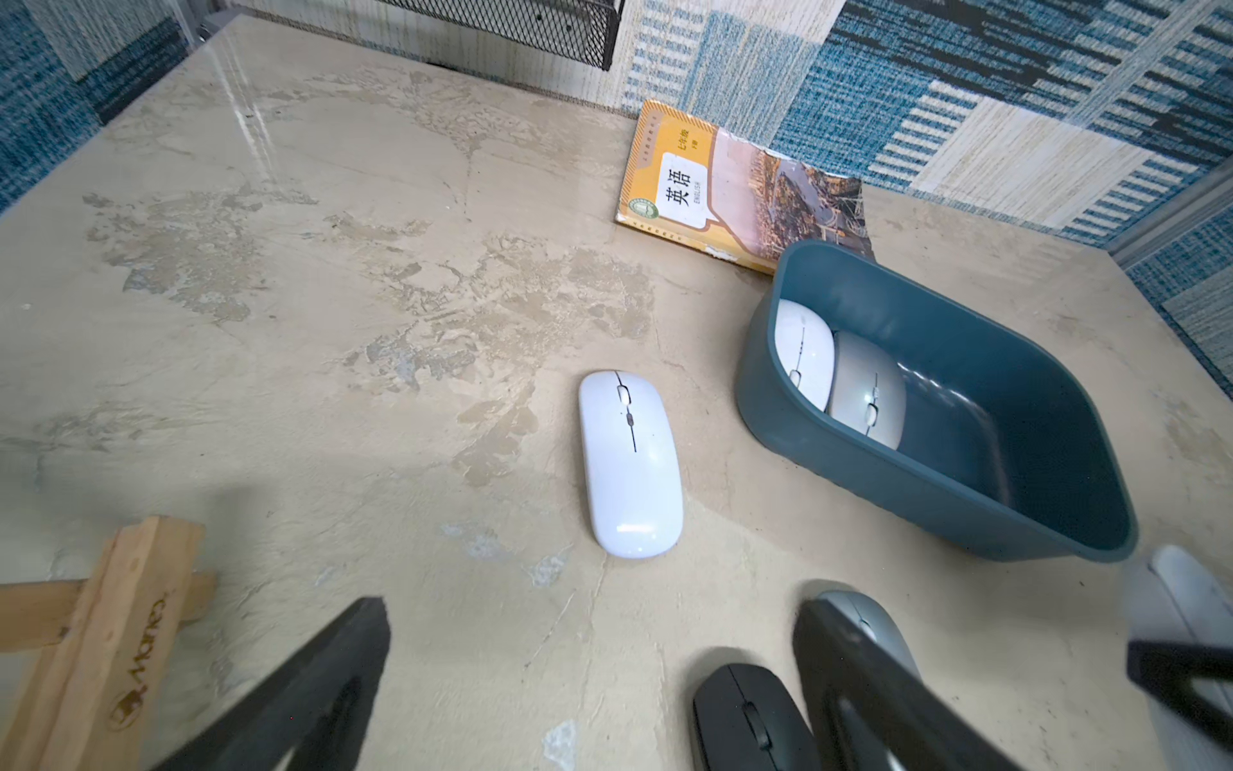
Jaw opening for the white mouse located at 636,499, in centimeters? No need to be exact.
5

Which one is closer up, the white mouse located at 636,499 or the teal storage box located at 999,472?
white mouse

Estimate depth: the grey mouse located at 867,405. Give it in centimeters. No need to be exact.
31

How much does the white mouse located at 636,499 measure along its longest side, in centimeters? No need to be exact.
11

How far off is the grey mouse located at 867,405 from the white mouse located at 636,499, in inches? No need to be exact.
8

